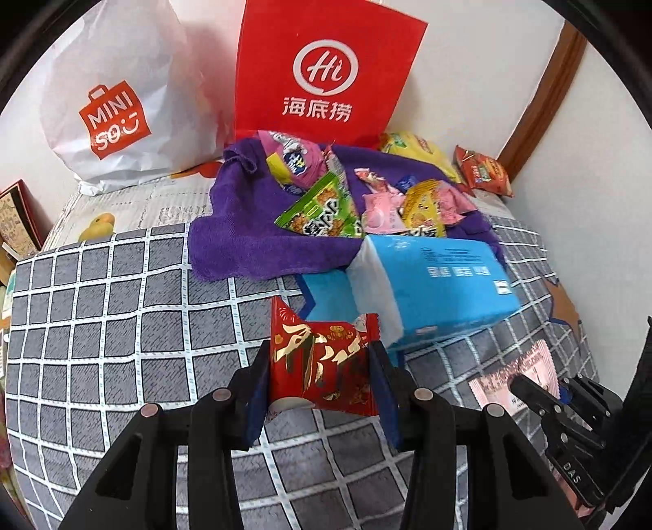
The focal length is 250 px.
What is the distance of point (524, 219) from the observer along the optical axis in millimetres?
517

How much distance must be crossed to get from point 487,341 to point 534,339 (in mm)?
109

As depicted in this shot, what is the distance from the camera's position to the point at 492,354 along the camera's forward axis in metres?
0.218

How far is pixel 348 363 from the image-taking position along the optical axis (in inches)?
4.06

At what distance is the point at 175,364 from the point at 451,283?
22.1 centimetres

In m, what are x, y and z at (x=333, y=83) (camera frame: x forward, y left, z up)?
(0.252, -0.015, 0.263)

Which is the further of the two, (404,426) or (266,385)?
(266,385)

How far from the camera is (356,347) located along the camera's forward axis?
0.108 metres

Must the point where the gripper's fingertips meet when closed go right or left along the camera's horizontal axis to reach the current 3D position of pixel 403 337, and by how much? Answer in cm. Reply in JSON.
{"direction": "right", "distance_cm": 5.4}

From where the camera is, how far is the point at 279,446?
0.142 metres

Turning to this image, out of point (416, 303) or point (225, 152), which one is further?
point (225, 152)

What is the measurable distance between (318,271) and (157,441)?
0.586 feet

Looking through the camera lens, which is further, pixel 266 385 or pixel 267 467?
pixel 267 467

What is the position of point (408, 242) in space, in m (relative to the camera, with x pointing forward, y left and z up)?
(0.193, -0.070, 0.033)

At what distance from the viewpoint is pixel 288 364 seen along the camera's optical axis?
0.096 meters

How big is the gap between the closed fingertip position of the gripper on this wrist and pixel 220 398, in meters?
0.067

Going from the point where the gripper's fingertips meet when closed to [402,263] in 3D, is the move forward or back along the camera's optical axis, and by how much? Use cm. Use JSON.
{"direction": "forward", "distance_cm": 4.8}

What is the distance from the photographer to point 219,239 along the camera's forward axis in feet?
0.612

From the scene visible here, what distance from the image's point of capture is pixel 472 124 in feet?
1.402

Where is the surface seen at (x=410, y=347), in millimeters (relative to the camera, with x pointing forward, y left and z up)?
(206, -78, -56)

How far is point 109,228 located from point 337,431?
0.315 meters

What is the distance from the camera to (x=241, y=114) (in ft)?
0.883

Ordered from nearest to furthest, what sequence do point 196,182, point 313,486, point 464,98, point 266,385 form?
point 266,385, point 313,486, point 196,182, point 464,98

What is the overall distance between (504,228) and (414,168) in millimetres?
212

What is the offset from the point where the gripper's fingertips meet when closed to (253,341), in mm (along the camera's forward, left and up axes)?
(52, 51, -9)

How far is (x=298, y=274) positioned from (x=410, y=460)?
184 mm

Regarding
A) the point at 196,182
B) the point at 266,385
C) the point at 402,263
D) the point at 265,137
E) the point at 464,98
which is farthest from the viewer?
the point at 464,98
